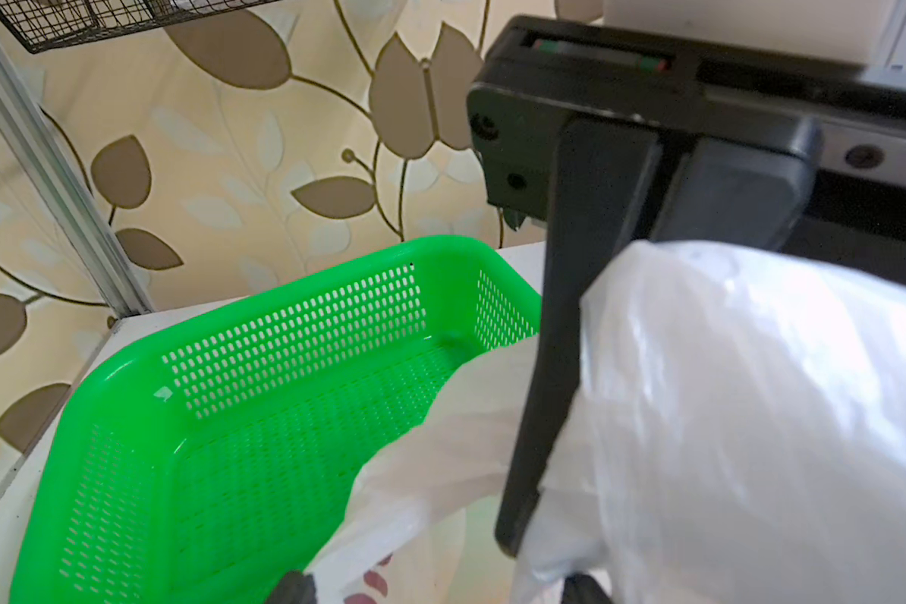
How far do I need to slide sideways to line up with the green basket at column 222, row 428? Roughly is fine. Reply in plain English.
Maybe 21 centimeters to the left.
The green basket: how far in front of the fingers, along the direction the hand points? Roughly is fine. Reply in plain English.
32 centimeters or so.
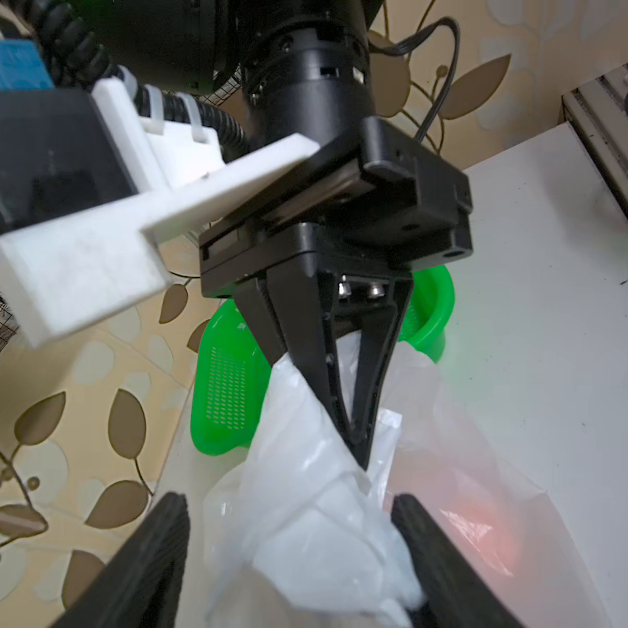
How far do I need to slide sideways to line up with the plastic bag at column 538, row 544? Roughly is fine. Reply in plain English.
Maybe 20 centimeters to the right.
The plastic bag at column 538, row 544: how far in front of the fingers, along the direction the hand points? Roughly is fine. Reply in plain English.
11 centimeters or so.
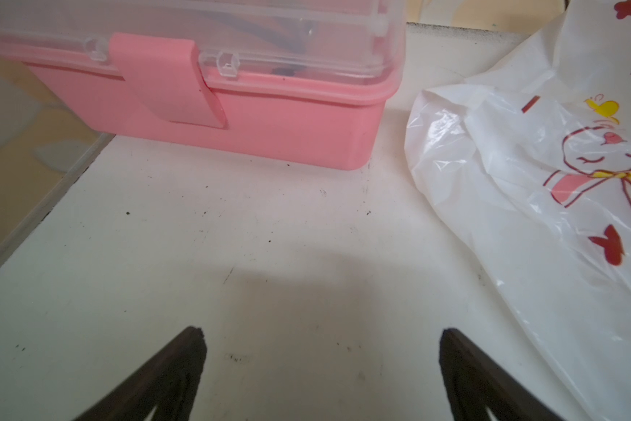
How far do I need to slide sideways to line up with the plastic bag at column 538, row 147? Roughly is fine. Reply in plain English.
Maybe 15 centimeters to the right.
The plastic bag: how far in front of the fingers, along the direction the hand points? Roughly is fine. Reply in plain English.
10 centimeters or so.
